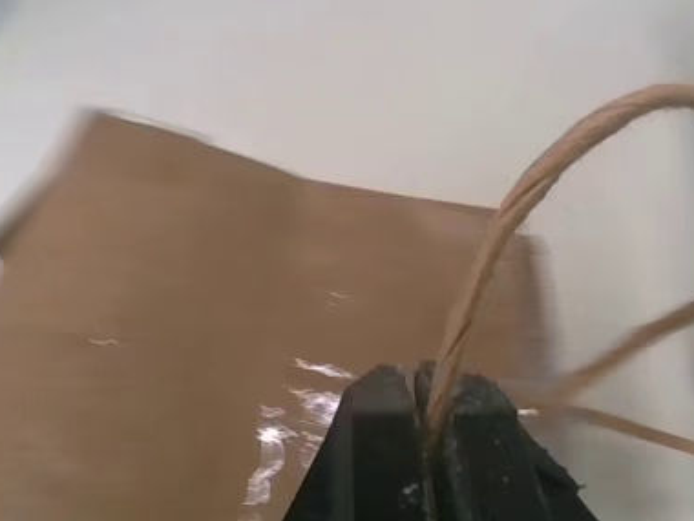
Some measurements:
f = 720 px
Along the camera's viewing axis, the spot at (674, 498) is 0.172 m out.
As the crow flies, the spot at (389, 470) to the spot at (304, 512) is 0.009 m.
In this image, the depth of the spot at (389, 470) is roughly 0.067 m.
